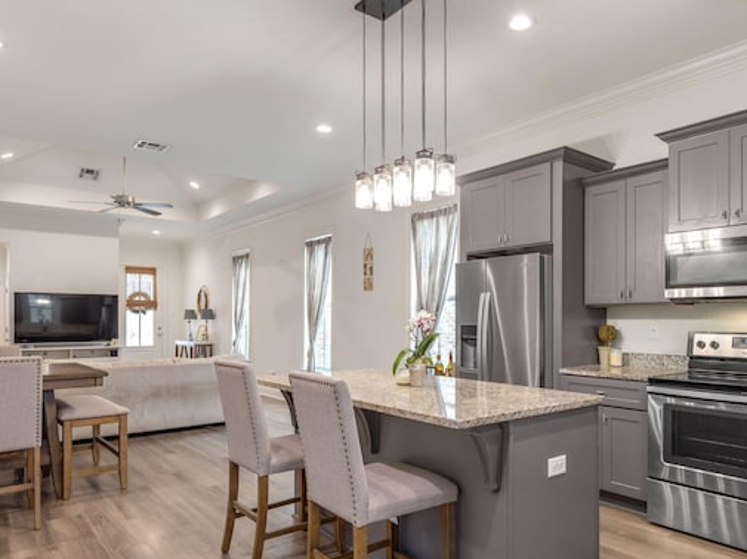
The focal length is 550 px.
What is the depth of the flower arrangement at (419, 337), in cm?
287.7
